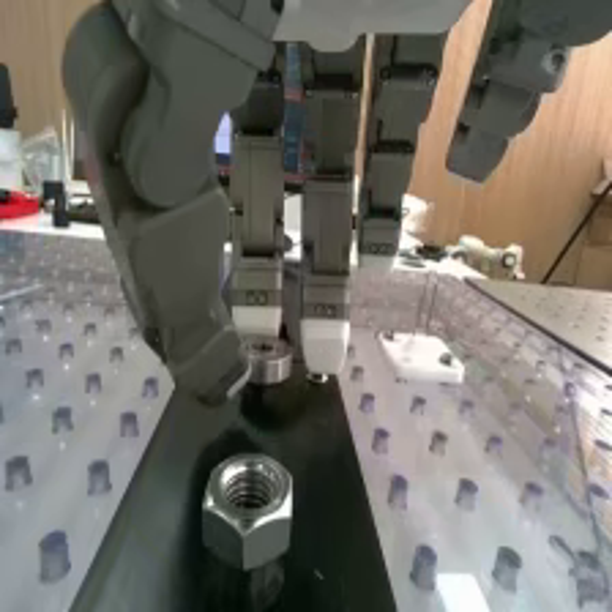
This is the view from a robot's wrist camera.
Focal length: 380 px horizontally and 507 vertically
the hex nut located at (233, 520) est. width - 18 millimeters
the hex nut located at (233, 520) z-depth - 73 millimeters
